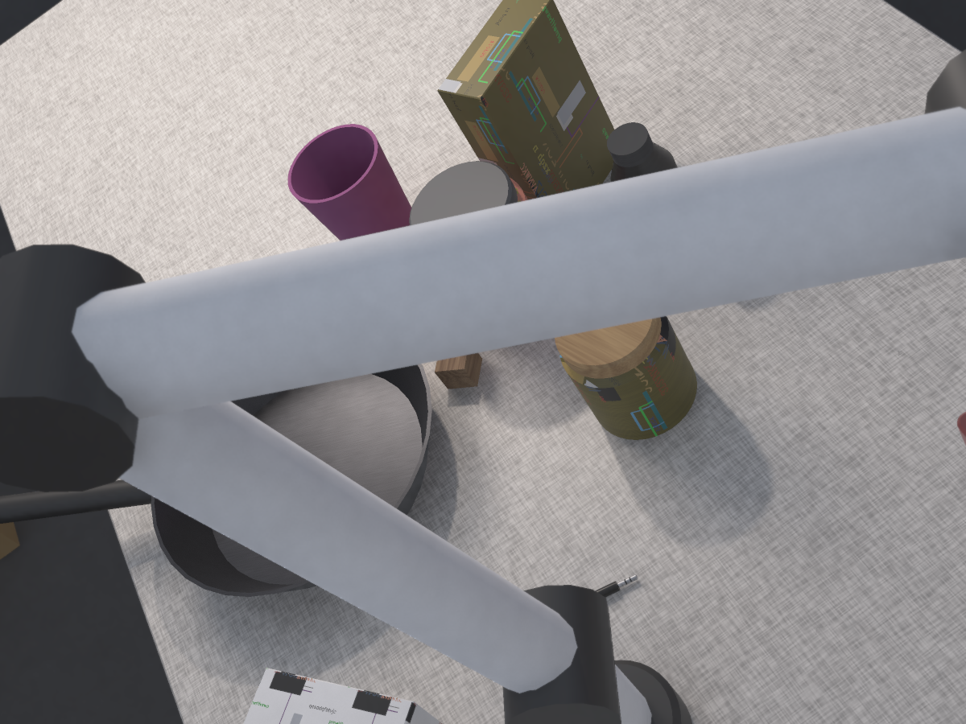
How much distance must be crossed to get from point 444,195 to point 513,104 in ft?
0.269

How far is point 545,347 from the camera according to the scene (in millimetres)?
980

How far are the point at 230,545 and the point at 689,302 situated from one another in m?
0.661

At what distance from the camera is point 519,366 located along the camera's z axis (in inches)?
38.58

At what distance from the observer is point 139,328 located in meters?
0.428

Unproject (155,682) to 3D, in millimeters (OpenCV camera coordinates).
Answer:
(-500, 491, 1972)

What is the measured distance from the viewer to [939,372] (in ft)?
2.746

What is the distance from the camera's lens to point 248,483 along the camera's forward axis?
0.497 meters

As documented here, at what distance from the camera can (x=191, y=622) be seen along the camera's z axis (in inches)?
38.27

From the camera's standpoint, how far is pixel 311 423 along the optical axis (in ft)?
3.372

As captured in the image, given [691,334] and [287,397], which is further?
[287,397]

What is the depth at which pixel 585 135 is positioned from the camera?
1.011 m

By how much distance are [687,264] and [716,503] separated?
1.574 feet

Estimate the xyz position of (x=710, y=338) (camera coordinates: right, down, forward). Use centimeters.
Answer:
(16.3, -1.7, 92.4)

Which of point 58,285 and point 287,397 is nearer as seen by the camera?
point 58,285

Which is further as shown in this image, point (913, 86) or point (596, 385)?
point (913, 86)

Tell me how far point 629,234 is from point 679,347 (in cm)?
48.0
